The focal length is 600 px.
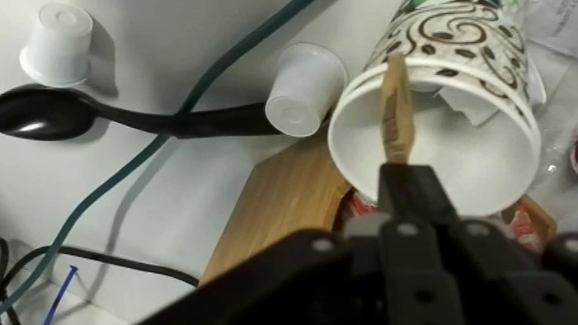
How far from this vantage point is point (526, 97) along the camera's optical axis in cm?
24.2

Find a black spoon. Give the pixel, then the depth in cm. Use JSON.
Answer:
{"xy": [55, 114], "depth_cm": 48.4}

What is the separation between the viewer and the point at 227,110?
1.398ft

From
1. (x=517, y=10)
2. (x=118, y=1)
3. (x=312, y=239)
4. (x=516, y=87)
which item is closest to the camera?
(x=312, y=239)

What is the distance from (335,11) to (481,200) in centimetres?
14.8

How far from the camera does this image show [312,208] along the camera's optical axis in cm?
37.3

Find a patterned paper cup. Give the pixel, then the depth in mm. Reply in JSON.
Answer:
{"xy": [464, 81], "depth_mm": 222}

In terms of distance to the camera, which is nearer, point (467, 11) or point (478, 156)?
point (467, 11)

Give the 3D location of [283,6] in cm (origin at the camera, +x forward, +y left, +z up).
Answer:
(36.5, 0.3, 9.5)

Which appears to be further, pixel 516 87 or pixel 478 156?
pixel 478 156

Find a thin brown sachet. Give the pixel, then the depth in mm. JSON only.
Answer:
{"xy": [398, 154], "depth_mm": 179}

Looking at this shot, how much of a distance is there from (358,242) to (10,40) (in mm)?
428

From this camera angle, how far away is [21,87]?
1.569 feet

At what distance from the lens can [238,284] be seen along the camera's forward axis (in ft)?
0.351

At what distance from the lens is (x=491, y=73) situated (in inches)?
9.15

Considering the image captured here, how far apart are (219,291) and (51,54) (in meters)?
0.356

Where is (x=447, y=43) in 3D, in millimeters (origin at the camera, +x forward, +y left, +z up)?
(242, -64, 48)

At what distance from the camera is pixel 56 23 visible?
1.335 ft

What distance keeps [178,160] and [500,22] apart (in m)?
0.323

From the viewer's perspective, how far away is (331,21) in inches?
14.35
